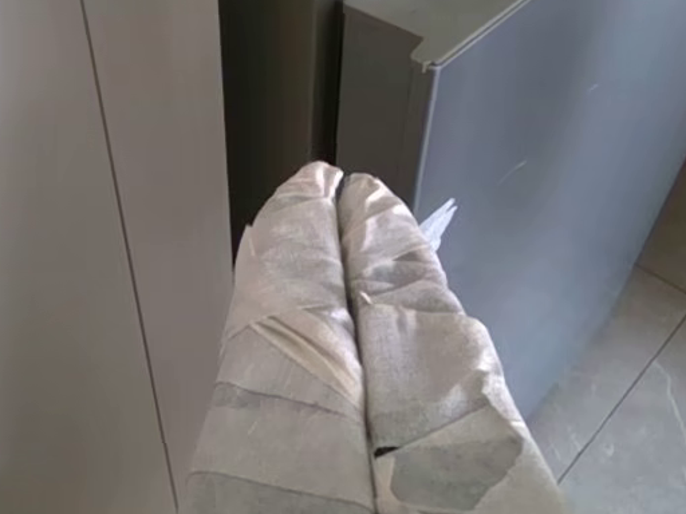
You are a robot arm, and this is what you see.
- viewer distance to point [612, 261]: 1001 millimeters.
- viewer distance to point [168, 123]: 382 millimeters.
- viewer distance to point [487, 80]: 410 millimeters.
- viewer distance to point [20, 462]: 429 millimeters.
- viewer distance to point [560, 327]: 948 millimeters.
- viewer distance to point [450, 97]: 388 millimeters.
